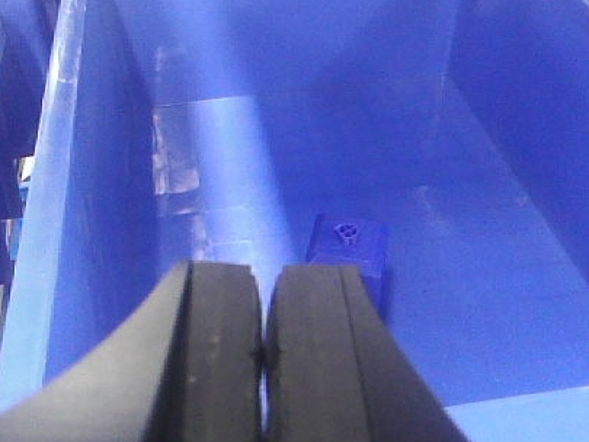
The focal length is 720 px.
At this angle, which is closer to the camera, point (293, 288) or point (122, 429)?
point (122, 429)

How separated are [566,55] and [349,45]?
0.707 ft

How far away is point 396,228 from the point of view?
1.761 ft

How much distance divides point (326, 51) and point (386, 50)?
0.06m

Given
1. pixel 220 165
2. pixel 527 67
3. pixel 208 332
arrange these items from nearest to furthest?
pixel 208 332 → pixel 527 67 → pixel 220 165

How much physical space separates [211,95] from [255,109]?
0.144 feet

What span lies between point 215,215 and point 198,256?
44 mm

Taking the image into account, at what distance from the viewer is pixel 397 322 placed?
47.5 centimetres

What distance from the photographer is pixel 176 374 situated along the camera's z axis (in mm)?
93

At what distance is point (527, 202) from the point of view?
1.811 ft

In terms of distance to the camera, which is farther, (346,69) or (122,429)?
(346,69)

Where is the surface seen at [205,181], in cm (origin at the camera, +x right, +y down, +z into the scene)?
(-7.1, -3.2, 57.7)

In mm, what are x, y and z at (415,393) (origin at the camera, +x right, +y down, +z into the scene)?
(14, 20, 89)

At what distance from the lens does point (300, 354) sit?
0.10m

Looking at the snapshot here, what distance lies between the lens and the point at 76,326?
0.31m

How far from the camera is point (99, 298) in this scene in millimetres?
374

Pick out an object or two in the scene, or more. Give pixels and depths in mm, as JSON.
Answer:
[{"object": "bin", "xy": [554, 410], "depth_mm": 249}]

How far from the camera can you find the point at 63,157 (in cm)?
34.4
